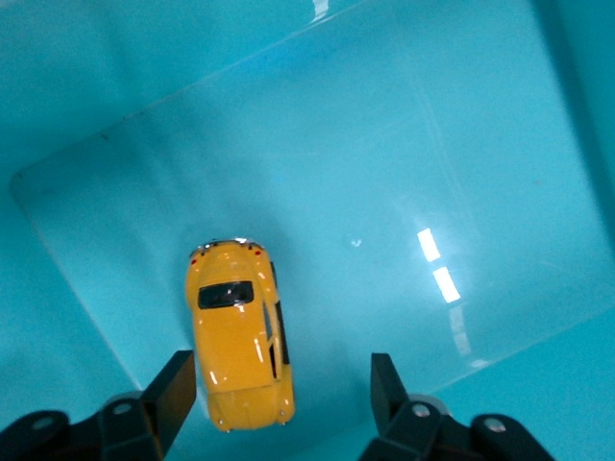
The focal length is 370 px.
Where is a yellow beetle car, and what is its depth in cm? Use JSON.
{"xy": [237, 336], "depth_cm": 17.4}
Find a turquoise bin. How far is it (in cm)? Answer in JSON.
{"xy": [87, 58], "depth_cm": 13.0}
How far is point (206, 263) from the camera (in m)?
0.179
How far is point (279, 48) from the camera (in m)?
0.188
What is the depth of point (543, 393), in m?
0.188
